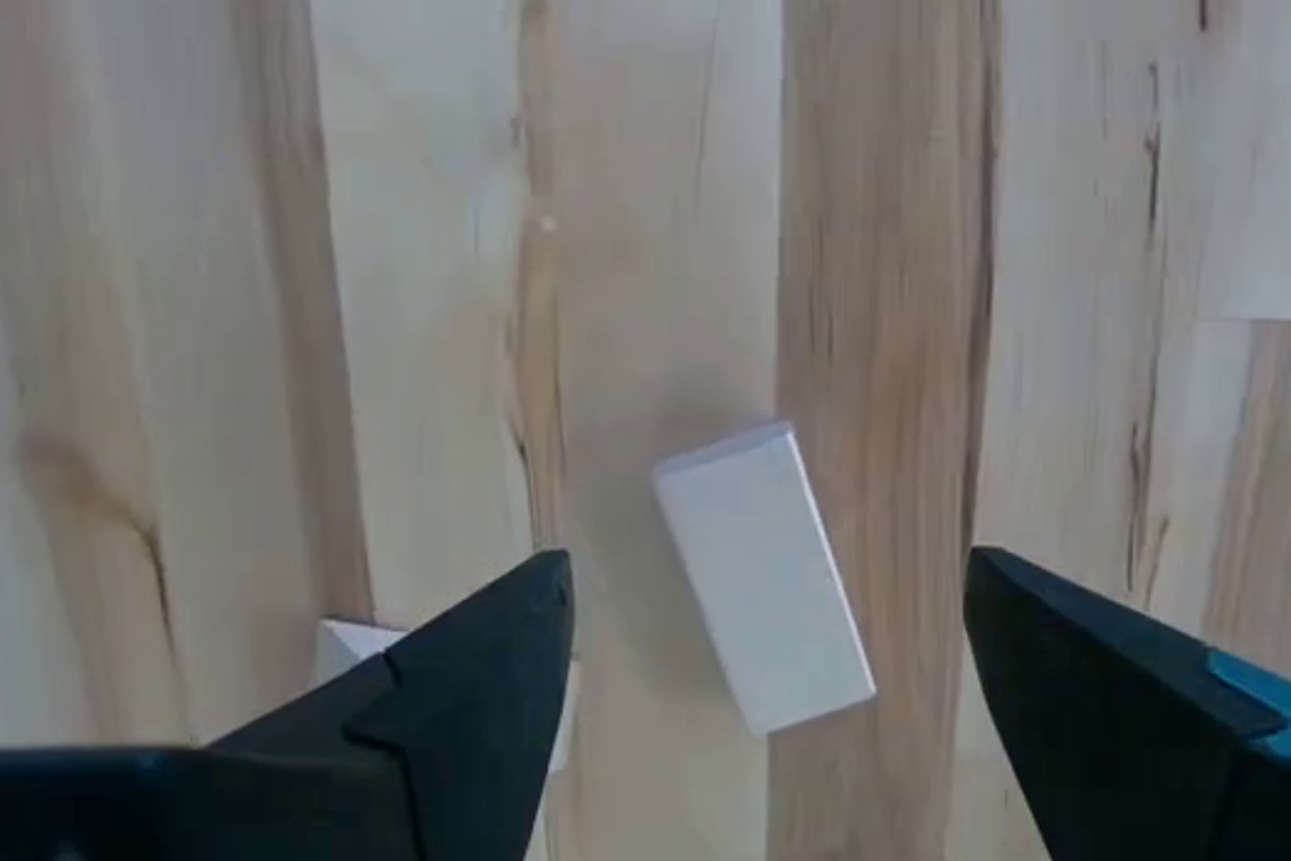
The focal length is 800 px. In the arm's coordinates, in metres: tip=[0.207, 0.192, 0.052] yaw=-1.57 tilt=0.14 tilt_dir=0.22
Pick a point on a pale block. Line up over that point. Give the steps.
Pale block: at (759, 613)
Spot straight below the gripper: (760, 485)
Error right in the picture ≈ 0.000 m
Error up in the picture ≈ -0.027 m
Picture right, in the arm's axes = (cos(yaw), sin(yaw)) = (cos(-1.57), sin(-1.57)) = (0.001, -1.000)
Picture up, in the arm's axes = (-sin(yaw), cos(yaw)) = (1.000, 0.001)
Move = error right × picture right + error up × picture up = 0.000 × (0.001, -1.000) + (-0.027) × (1.000, 0.001) = (-0.027, 0.000) m
Target = tip + move = (0.207, 0.192) + (-0.027, 0.000) = (0.180, 0.192) m
Length of the move = √((-0.027)² + 0.000²) = 0.027 m
Already lined up (within 0.02 m)? 0.027 ≥ 0.02, so no
